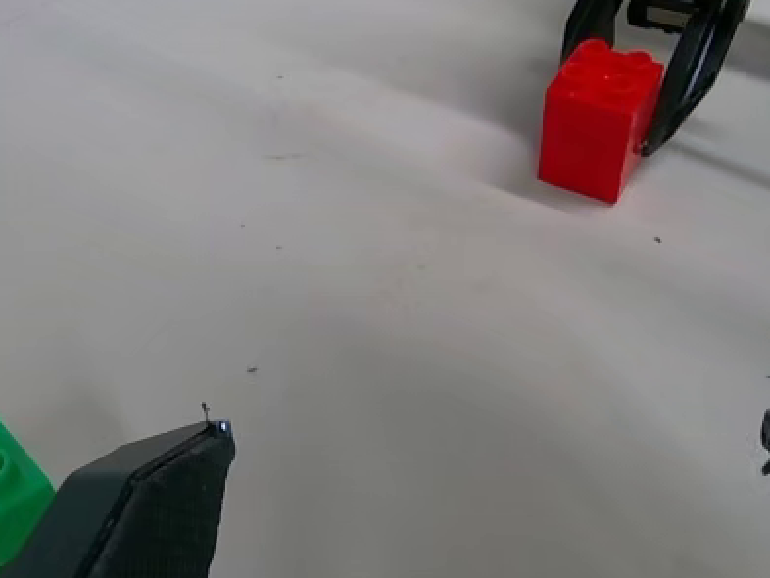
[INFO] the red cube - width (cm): 3.6
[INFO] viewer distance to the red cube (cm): 25.4
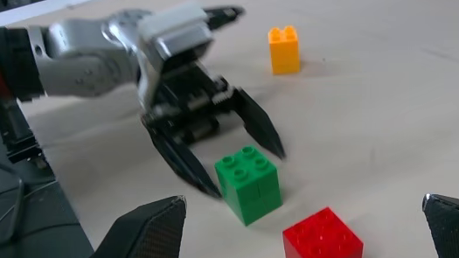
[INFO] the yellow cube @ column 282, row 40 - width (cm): 2.9
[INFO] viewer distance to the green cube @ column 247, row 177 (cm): 21.6
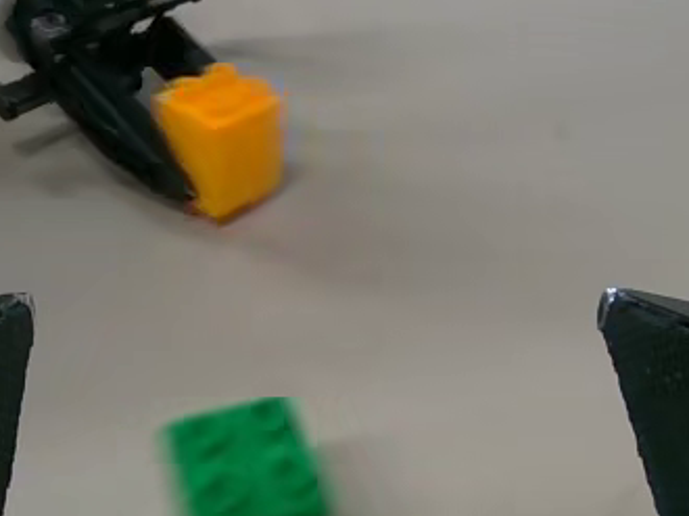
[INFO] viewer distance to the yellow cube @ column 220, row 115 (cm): 27.4
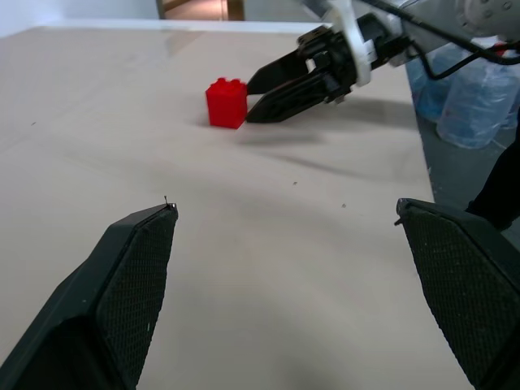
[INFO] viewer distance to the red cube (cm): 29.5
